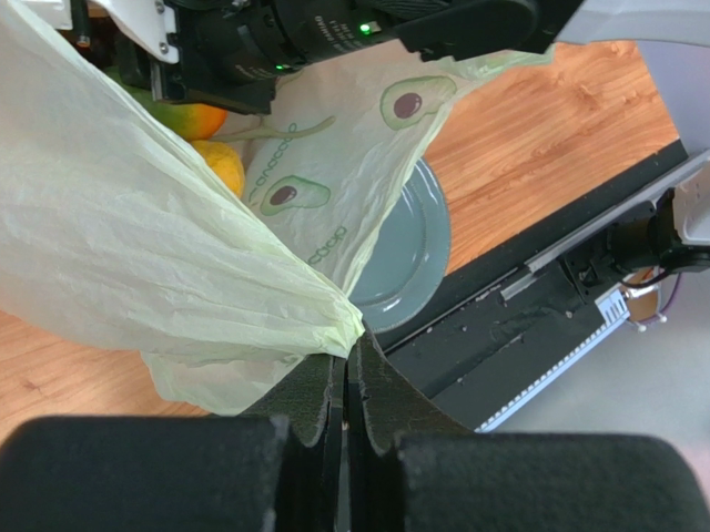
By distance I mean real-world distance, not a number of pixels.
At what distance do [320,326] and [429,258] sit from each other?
0.376m

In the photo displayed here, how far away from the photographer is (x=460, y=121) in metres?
0.565

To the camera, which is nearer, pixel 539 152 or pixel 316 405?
pixel 316 405

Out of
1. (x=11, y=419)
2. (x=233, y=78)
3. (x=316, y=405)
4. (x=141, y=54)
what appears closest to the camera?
(x=316, y=405)

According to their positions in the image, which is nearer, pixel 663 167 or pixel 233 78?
pixel 233 78

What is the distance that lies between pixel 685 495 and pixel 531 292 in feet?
1.849

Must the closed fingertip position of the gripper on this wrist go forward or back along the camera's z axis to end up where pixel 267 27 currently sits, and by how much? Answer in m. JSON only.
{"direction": "forward", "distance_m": 0.085}

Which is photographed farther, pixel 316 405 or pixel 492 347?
pixel 492 347

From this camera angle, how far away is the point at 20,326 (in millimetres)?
358

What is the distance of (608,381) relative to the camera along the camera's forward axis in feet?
1.921

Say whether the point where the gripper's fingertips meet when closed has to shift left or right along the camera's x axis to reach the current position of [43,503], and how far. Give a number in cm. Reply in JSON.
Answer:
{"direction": "left", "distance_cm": 1.7}

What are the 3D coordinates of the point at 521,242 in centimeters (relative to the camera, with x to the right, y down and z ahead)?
(20.0, -2.9, 57.6)

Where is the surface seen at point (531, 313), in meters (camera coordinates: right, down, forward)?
(0.205, 0.055, 0.556)

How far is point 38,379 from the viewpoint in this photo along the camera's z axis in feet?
1.170

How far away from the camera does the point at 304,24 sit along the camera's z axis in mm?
226

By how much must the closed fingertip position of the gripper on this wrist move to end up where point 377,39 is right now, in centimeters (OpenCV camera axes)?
(1.3, -12.5, 7.2)

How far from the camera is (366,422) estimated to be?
7.3 cm

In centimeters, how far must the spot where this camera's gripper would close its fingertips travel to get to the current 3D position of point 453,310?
38.5

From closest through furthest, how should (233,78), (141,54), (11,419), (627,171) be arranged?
(141,54) → (233,78) → (11,419) → (627,171)

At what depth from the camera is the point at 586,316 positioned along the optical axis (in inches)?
23.08

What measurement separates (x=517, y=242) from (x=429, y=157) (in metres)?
0.148

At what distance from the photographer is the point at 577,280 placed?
0.585 m

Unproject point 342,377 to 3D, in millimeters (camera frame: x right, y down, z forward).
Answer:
(-3, 23, 99)

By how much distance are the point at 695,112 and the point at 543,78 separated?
1.008ft

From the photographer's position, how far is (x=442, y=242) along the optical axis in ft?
1.651

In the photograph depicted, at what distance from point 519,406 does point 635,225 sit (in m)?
0.265

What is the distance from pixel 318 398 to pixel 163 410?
0.351 meters
